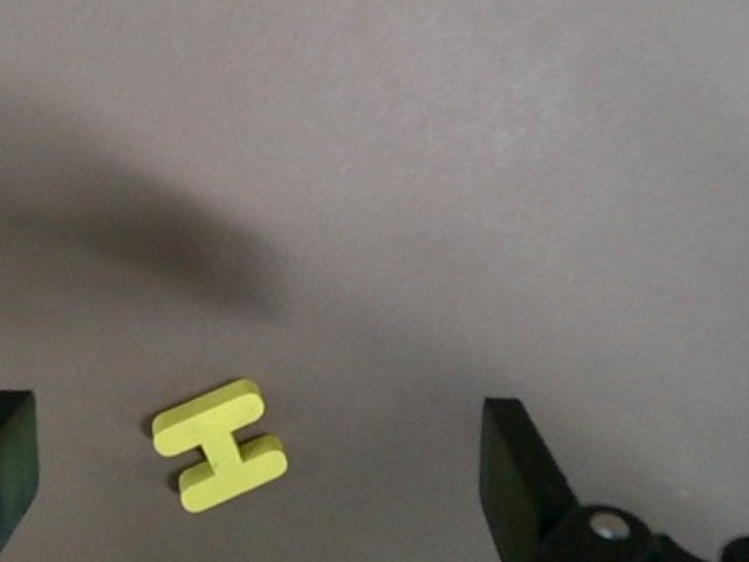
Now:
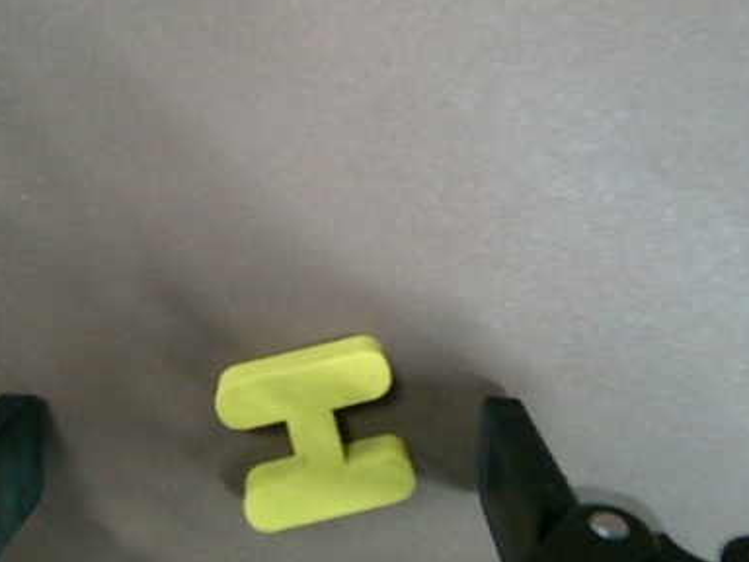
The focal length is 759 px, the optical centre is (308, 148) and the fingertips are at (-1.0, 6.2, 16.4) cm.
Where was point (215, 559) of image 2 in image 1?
[163, 530]
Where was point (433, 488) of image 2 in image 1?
[300, 465]
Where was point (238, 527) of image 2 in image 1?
[178, 510]
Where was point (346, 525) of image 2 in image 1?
[247, 499]
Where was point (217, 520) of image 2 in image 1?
[163, 509]
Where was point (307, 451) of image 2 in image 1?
[217, 459]
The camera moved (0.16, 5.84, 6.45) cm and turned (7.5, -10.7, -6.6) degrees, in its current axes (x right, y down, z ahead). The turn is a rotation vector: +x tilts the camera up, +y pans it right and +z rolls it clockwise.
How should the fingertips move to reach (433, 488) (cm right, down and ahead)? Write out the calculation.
Same point in image 1: (300, 465)
Lens distortion: small
Corrected for the turn = (300, 465) rotated by (-7.5, 10.7, 6.6) degrees = (402, 599)
Shift in y = 599 - 488 = 111 px
Pixels from centre = 599 - 148 = 451 px
Depth = (focal length * move down - pixels from centre * move ahead) / shift = (759 * 5.84 - 451 * 6.45) / 111 = (4432.56 - 2908.95) / 111 = 1523.61 / 111 = 13.7 cm
Right of the camera = (x - centre x) * depth / focal length = (433 - 308) * 13.7 / 759 = 2.3 cm
Down from the camera = (y - centre y) * depth / focal length = (488 - 148) * 13.7 / 759 = 6.1 cm
Offset = (right, down, depth) - fingertips = (2.3, 6.1, 13.7) - (-1.0, 6.2, 16.4) = (3.3, -0.1, -2.7) cm
Between the fingers? maybe
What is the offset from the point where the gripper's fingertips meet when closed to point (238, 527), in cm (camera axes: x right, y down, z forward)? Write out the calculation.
Same point in image 1: (178, 510)
Lens distortion: small
Corrected for the turn = (178, 510) rotated by (-7.5, 10.7, 6.6) degrees = (268, 621)
Shift in y = 621 - 527 = 94 px
Pixels from centre = 621 - 148 = 473 px
Depth = (focal length * move down - pixels from centre * move ahead) / shift = (759 * 5.84 - 473 * 6.45) / 94 = (4432.56 - 3050.85) / 94 = 1381.71 / 94 = 14.7 cm
Right of the camera = (x - centre x) * depth / focal length = (238 - 308) * 14.7 / 759 = -1.4 cm
Down from the camera = (y - centre y) * depth / focal length = (527 - 148) * 14.7 / 759 = 7.3 cm
Offset = (right, down, depth) - fingertips = (-1.4, 7.3, 14.7) - (-1.0, 6.2, 16.4) = (-0.4, 1.1, -1.7) cm
Between the fingers? maybe
